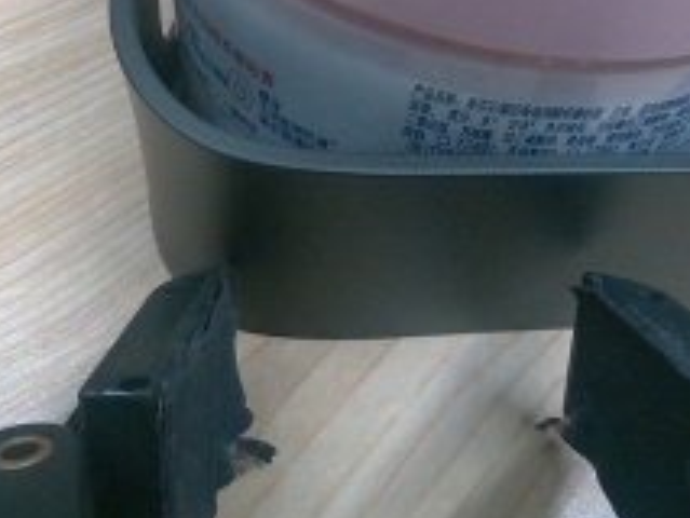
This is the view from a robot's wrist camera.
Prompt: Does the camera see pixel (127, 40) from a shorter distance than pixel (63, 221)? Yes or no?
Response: yes

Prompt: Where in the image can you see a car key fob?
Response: no car key fob visible

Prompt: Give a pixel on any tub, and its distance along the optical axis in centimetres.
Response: (432, 63), 7.8 cm

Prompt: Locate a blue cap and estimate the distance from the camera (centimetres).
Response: blue cap not found

